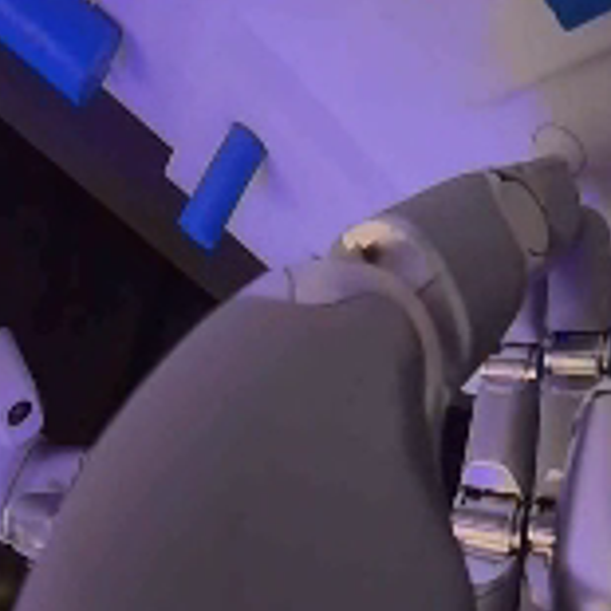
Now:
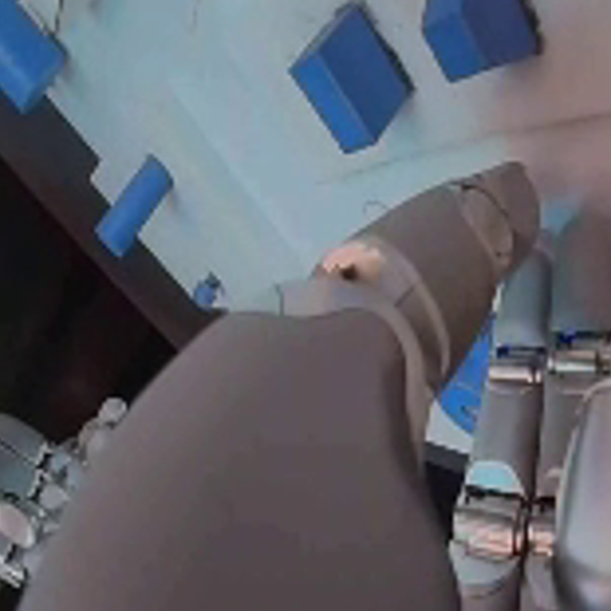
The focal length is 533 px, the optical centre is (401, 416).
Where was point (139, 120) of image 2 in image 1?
[216, 81]
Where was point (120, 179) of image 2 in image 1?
[197, 165]
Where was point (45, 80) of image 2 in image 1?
[98, 66]
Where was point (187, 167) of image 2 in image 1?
[282, 126]
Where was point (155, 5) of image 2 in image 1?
out of view
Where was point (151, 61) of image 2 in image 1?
out of view
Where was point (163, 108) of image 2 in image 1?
[248, 56]
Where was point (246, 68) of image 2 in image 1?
out of view
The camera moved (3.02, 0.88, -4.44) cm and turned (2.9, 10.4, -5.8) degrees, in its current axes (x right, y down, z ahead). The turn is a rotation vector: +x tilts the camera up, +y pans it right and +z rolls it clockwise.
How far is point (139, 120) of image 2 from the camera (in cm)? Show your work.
In image 1: (216, 81)
Lens distortion: too large to triangulate
Estimated depth ≈ 21.7 cm
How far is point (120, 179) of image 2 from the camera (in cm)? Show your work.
In image 1: (197, 165)
Lens distortion: too large to triangulate
Estimated depth ≈ 27.5 cm
